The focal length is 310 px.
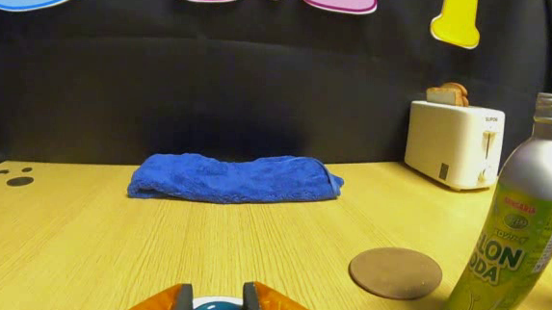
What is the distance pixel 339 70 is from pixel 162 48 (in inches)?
12.33

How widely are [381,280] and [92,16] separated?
0.58 metres

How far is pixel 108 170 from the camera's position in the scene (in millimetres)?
504

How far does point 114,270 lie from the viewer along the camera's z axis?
0.747ft

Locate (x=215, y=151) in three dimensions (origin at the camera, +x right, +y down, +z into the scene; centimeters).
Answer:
(-11.1, -0.7, 55.7)

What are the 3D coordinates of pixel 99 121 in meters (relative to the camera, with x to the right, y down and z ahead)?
(-0.317, -0.069, 0.490)

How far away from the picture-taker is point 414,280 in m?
0.24

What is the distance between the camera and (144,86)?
479 millimetres

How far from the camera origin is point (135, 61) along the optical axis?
45.6cm

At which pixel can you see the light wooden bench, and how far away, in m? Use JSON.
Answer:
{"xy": [7, 254], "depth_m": 0.203}

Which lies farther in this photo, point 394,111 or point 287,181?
point 394,111

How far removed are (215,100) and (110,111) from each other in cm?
19.2

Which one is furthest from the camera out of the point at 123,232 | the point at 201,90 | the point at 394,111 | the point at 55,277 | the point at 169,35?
the point at 394,111

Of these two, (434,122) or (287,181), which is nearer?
(287,181)

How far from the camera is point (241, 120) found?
0.54 meters

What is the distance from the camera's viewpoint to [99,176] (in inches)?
18.63

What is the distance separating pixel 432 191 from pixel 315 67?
12.59 inches

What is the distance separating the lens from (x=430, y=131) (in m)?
0.56
